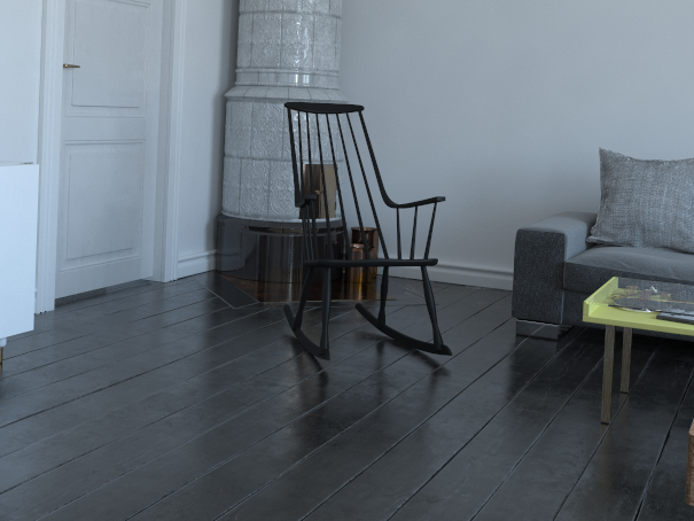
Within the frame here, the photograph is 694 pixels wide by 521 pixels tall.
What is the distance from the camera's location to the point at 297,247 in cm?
564

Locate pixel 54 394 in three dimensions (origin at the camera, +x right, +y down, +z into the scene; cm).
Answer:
(-97, 44, 334)

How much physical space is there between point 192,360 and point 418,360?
89cm

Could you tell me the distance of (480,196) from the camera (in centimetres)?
583

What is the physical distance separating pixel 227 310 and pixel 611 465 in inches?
89.2

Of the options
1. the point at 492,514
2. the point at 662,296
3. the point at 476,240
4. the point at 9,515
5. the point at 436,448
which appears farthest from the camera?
the point at 662,296

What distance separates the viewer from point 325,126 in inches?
222

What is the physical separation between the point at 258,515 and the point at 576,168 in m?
3.61

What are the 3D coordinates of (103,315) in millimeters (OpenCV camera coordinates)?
(-1103, 247, 4573)

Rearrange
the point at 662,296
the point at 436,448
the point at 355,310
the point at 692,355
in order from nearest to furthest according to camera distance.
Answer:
the point at 436,448 < the point at 692,355 < the point at 355,310 < the point at 662,296

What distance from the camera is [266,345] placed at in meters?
4.19

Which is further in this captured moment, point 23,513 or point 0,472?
point 0,472

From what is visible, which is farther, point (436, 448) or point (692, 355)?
point (692, 355)

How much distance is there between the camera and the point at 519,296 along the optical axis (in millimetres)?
4630

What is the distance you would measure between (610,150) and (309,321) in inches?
68.5

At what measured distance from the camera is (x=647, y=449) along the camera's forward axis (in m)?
3.19

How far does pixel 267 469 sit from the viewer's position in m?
2.80

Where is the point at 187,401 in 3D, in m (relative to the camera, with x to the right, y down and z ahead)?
(-0.53, 0.46, 3.37)

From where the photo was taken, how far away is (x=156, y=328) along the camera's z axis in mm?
4367

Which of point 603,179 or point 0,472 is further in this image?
point 603,179

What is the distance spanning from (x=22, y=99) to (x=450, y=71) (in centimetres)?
256

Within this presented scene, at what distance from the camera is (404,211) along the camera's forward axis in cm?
602

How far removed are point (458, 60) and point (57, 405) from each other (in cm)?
340
